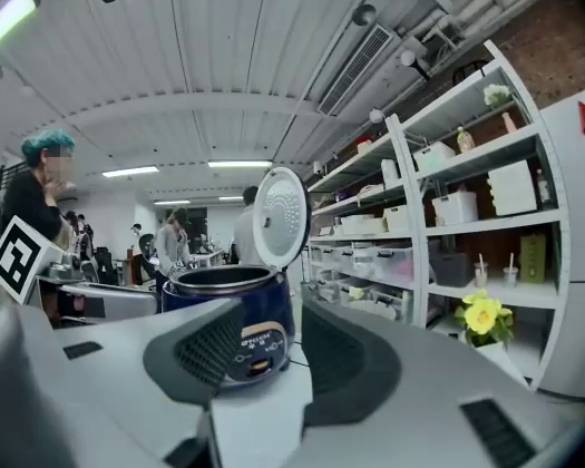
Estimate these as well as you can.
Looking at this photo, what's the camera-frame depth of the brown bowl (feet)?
Not in the image
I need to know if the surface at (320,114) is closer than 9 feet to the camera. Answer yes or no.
Yes
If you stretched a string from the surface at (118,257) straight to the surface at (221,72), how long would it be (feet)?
17.3 feet
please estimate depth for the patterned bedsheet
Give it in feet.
No patterned bedsheet in this image
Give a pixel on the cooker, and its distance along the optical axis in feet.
(249,315), 0.8 feet
